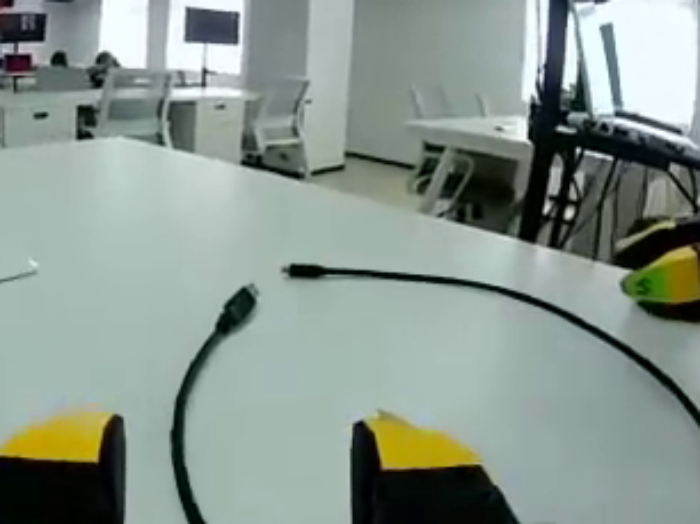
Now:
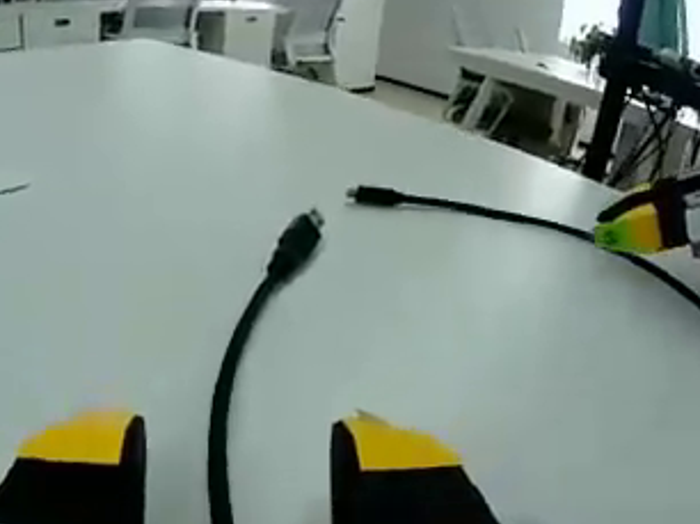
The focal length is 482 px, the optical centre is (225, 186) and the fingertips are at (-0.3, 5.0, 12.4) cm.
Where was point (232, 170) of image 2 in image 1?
[194, 256]
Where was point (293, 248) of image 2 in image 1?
[236, 312]
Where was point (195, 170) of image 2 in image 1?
[165, 257]
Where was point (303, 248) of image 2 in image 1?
[242, 312]
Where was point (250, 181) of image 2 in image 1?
[215, 268]
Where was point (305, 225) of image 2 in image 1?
[245, 295]
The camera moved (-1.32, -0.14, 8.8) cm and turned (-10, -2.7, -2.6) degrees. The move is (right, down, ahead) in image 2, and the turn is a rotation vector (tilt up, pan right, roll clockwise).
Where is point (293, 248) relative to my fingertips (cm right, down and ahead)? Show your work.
Same point in image 1: (236, 312)
Lens distortion: small
Without the rotation = (236, 312) rotated by (10, 2.7, 2.6) degrees = (254, 226)
Parallax in x = 254 - 293 = -39 px
Pixels from centre = 254 - 225 = 29 px
Depth = (focal length * move right - pixels from centre * move ahead) / parallax = (482 * (-1.32) - 29 * 8.8) / (-39) = (-636.24 - 255.2) / (-39) = -891.44 / (-39) = 22.9 cm
Right of the camera = (x - centre x) * depth / focal length = (293 - 225) * 22.9 / 482 = 3.2 cm
Down from the camera = (y - centre y) * depth / focal length = (248 - 186) * 22.9 / 482 = 2.9 cm
Offset = (right, down, depth) - fingertips = (3.2, 2.9, 22.9) - (-0.3, 5.0, 12.4) = (3.5, -2.1, 10.5) cm
Between the fingers? no
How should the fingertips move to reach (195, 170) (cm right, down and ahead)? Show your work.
Same point in image 1: (165, 257)
Lens distortion: small
Without the rotation = (165, 257) rotated by (10, 2.7, 2.6) degrees = (187, 170)
Parallax in x = 187 - 195 = -8 px, too small to triangulate
Depth ≈ 32.7 cm
Right of the camera = (x - centre x) * depth / focal length = (195 - 225) * 32.7 / 482 = -2.0 cm
Down from the camera = (y - centre y) * depth / focal length = (170 - 186) * 32.7 / 482 = -1.1 cm
Offset = (right, down, depth) - fingertips = (-2.0, -1.1, 32.7) - (-0.3, 5.0, 12.4) = (-1.7, -6.1, 20.3) cm
Between the fingers? no
